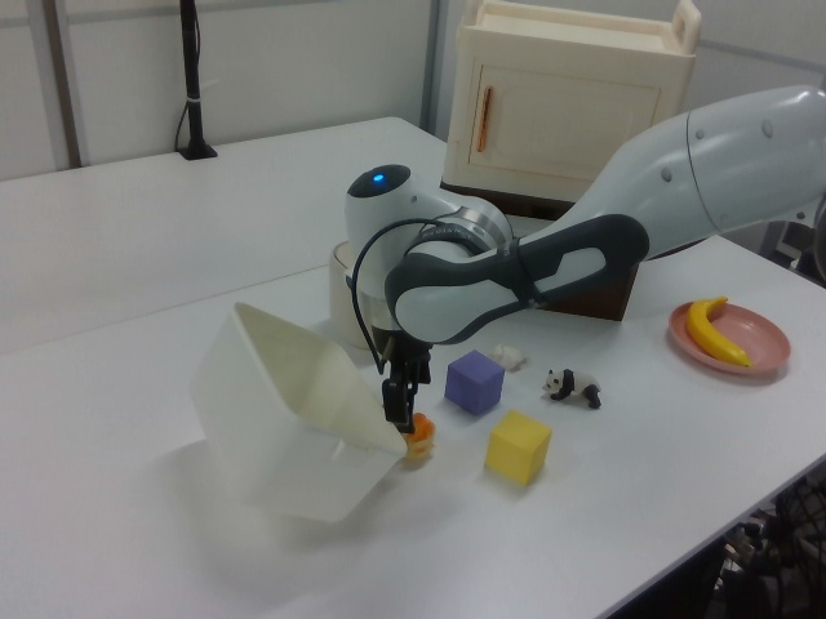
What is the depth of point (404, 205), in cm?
80.7
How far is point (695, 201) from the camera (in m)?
0.654
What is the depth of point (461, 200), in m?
0.819
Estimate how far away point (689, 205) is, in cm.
65.7
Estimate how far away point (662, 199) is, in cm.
66.0
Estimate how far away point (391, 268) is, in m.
0.845
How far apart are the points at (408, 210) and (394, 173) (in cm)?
4.3
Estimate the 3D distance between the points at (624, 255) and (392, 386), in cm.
35.4
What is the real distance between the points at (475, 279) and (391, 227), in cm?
13.6
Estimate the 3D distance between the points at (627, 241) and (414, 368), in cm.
37.3
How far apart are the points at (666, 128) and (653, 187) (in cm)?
5.7
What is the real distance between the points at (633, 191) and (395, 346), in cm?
36.1
